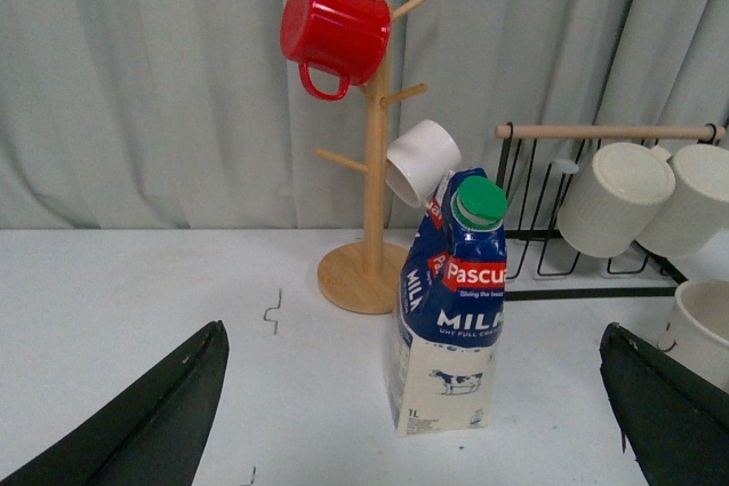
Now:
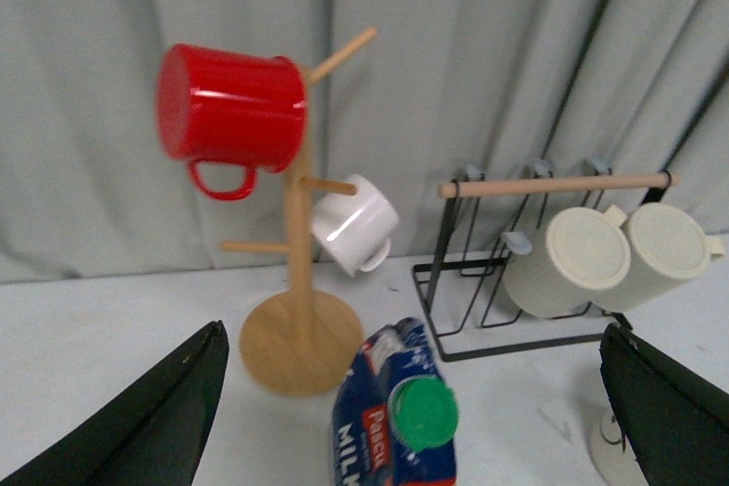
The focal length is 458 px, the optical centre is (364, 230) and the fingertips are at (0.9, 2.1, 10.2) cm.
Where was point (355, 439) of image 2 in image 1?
[421, 277]
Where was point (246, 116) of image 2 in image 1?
[347, 29]
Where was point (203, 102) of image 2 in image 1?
[318, 13]
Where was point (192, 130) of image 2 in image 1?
[307, 33]
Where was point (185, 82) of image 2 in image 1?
[306, 1]
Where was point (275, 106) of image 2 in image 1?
[368, 27]
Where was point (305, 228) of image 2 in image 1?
[382, 149]
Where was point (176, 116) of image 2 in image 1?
[295, 31]
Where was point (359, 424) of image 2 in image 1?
[424, 267]
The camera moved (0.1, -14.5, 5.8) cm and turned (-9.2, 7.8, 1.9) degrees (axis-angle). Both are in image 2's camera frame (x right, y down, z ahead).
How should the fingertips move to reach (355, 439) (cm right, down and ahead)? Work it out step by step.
Match in image 1: (421, 277)
Lens distortion: small
With the camera's turn undone = (421, 277) rotated by (9.2, -7.8, -1.9) degrees = (358, 202)
Parallax in y = 202 - 439 = -237 px
Pixels from centre = 202 - 230 = -28 px
Depth = (focal length × move down - pixels from centre × move ahead) / parallax = (458 × (-14.5) - (-28) × 5.8) / (-237) = (-6641 - (-162.4)) / (-237) = -6478.6 / (-237) = 27.3 cm
Right of the camera = (x - centre x) × depth / focal length = (355 - 364) × 27.3 / 458 = -0.5 cm
Down from the camera = (y - centre y) × depth / focal length = (439 - 230) × 27.3 / 458 = 12.5 cm
From the fingertips = (right, down, depth) - fingertips = (-0.5, 12.5, 27.3) - (0.9, 2.1, 10.2) = (-1.4, 10.4, 17.1) cm
Is that point where the fingertips would close? no
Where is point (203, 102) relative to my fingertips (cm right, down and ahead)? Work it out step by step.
Match in image 1: (318, 13)
Lens distortion: small
With the camera's turn undone = (318, 13) rotated by (9.2, -7.8, -1.9) degrees = (236, -90)
Parallax in y = -90 - 102 = -192 px
Pixels from centre = -90 - 230 = -320 px
Depth = (focal length × move down - pixels from centre × move ahead) / parallax = (458 × (-14.5) - (-320) × 5.8) / (-192) = (-6641 - (-1856)) / (-192) = -4785 / (-192) = 24.9 cm
Right of the camera = (x - centre x) × depth / focal length = (203 - 364) × 24.9 / 458 = -8.8 cm
Down from the camera = (y - centre y) × depth / focal length = (102 - 230) × 24.9 / 458 = -7.0 cm
From the fingertips = (right, down, depth) - fingertips = (-8.8, -7.0, 24.9) - (0.9, 2.1, 10.2) = (-9.7, -9.1, 14.7) cm
Is that point where the fingertips would close? no
